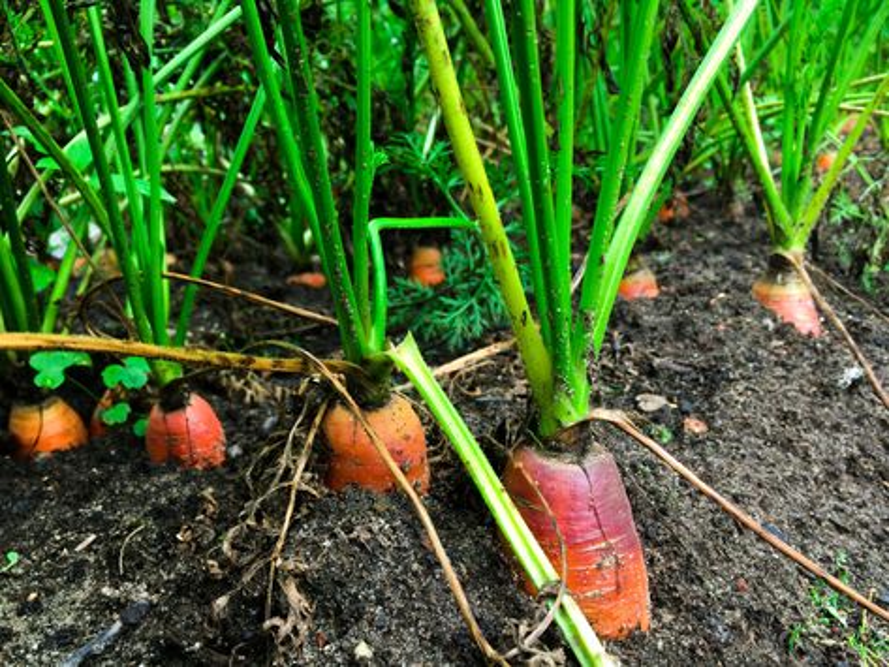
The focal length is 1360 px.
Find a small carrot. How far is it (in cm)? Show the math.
Position in the image: (585, 534)
Edges: (530, 448), (641, 630)
Apparent size = sqrt((641 - 530)^2 + (630 - 448)^2) = 213 px
Real size ≈ 6.5 cm
Distance from the camera = focal length * real size / apparent size = 1360 * 6.5 / 213 = 41.5 cm
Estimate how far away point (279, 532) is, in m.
0.43
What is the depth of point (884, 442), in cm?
51.9
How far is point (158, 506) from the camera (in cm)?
47.5
